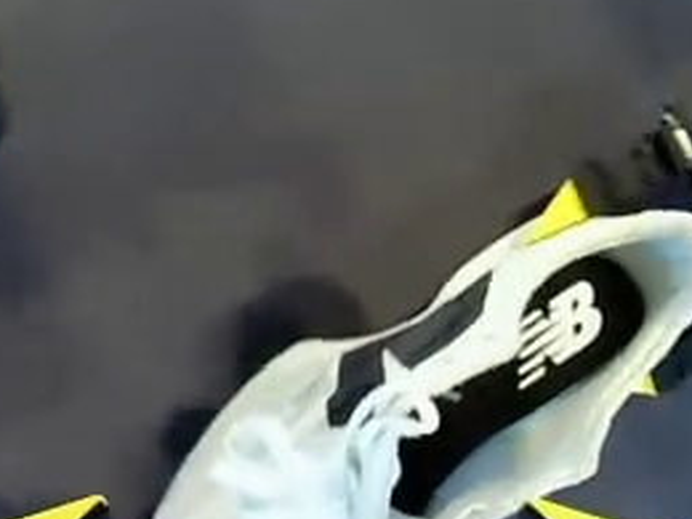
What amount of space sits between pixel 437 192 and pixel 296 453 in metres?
0.166

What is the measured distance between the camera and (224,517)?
202mm

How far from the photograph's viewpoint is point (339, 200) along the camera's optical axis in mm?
297

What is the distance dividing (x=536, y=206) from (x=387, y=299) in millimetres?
107

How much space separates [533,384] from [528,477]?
0.068 m

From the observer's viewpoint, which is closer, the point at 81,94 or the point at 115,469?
the point at 115,469

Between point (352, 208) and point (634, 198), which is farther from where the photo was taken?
point (352, 208)

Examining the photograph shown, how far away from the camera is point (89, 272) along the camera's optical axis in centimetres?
26.9

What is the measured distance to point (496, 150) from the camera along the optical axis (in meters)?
0.318

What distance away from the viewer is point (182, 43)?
0.983 ft

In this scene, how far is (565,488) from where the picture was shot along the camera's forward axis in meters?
0.287

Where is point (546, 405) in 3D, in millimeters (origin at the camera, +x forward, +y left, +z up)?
(245, -95, -67)

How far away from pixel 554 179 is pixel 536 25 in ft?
0.366

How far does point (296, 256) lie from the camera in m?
0.288

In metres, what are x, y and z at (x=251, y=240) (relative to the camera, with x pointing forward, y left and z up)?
(0.286, 0.048, 0.010)

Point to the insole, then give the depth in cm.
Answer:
[536,342], 26.1 cm

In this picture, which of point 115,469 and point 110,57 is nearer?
point 115,469

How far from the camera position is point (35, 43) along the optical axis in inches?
11.24
